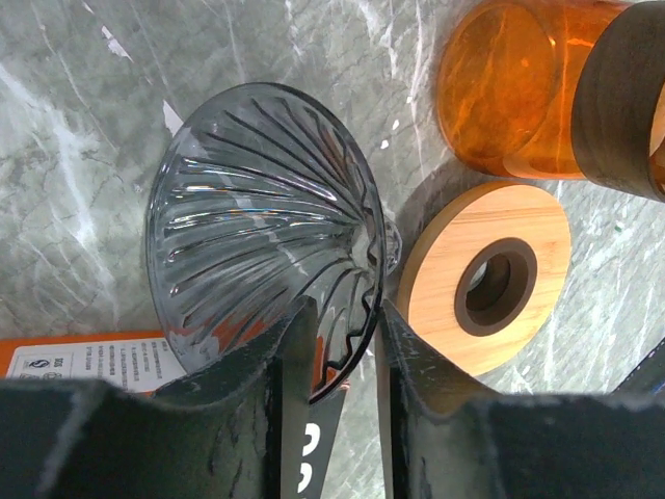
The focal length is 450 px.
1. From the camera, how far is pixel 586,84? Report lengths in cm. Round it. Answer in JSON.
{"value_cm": 15}
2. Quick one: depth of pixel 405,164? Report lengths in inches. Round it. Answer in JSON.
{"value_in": 9}
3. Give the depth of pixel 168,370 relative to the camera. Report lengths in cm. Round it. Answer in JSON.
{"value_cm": 17}
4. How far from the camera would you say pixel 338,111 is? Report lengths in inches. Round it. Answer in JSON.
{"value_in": 8}
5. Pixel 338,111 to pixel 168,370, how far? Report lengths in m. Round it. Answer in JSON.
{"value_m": 0.13}
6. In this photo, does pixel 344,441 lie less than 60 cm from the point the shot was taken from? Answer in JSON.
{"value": true}
